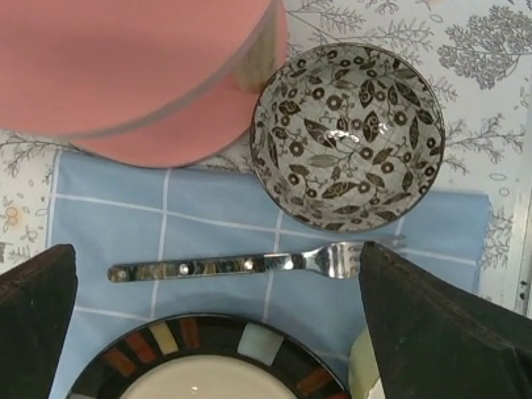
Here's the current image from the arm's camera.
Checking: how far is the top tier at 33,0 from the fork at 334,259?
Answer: About 24.9 cm
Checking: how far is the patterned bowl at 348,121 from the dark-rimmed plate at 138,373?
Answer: About 23.1 cm
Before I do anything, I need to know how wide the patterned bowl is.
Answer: About 11.6 cm
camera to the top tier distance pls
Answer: About 19.4 cm
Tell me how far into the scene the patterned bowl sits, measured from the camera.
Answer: About 36.0 cm
